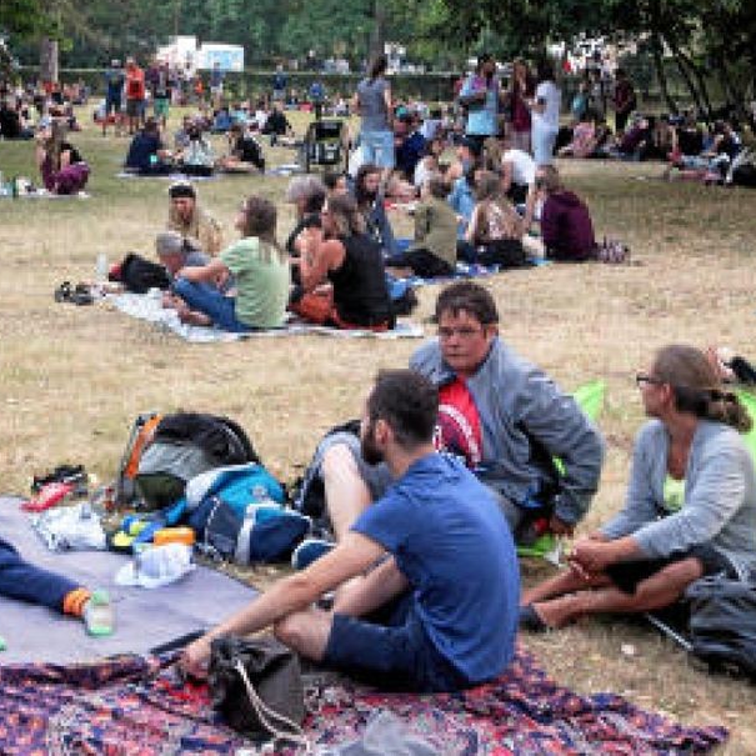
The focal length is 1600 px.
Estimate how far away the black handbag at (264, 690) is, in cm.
451.2
